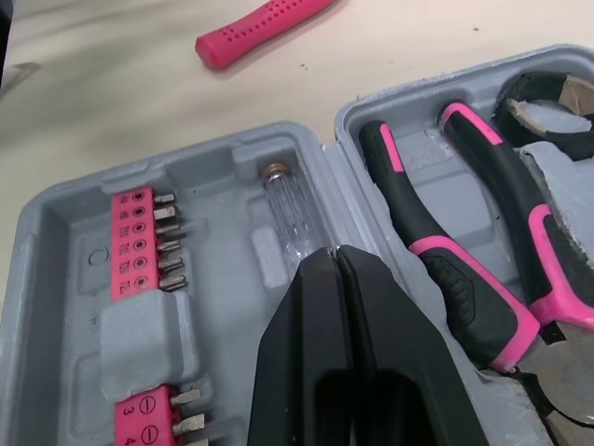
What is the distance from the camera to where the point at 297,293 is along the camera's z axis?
3.01 inches

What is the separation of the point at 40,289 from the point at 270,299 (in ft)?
0.269

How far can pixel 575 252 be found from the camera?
0.117 m

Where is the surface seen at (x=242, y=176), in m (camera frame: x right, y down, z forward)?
(-0.022, -0.019, 0.152)

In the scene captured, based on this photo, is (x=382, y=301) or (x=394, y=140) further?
(x=394, y=140)

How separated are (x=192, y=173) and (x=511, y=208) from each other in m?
0.125

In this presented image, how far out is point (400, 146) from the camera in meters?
0.159

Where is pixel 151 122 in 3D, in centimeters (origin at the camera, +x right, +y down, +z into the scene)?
(-7.7, -5.3, 19.4)

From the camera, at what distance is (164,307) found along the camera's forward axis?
0.388 feet

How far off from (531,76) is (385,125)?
7.1 cm

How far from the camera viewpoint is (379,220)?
0.422 feet

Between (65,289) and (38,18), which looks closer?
(65,289)

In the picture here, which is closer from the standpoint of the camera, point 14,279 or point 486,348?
point 486,348

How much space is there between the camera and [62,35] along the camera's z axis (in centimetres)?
25.3

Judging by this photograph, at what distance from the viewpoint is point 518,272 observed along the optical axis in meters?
0.122

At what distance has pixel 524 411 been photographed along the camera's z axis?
96mm

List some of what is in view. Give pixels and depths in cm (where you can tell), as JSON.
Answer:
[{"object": "clear driver handle", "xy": [289, 217]}, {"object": "pink bit strips", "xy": [145, 237], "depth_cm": 13.5}]

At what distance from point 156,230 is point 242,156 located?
0.149 feet
